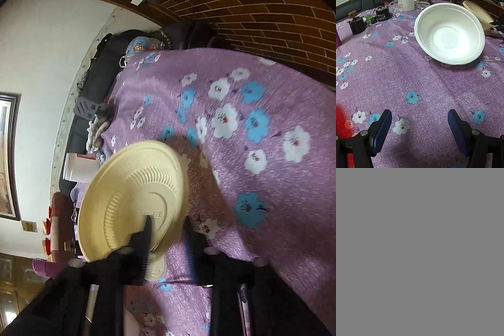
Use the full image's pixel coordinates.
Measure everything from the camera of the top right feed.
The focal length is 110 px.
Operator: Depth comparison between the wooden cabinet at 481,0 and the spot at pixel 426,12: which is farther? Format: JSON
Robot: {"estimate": "wooden cabinet at 481,0"}
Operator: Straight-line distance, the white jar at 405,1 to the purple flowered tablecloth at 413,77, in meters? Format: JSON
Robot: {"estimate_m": 0.437}
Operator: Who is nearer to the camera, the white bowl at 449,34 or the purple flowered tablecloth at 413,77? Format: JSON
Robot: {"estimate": "purple flowered tablecloth"}
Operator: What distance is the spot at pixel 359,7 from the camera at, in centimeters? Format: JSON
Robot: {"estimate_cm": 95.9}
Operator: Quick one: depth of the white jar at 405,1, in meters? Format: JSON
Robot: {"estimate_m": 0.400}
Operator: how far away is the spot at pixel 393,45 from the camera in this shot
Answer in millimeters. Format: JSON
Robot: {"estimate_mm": 261}
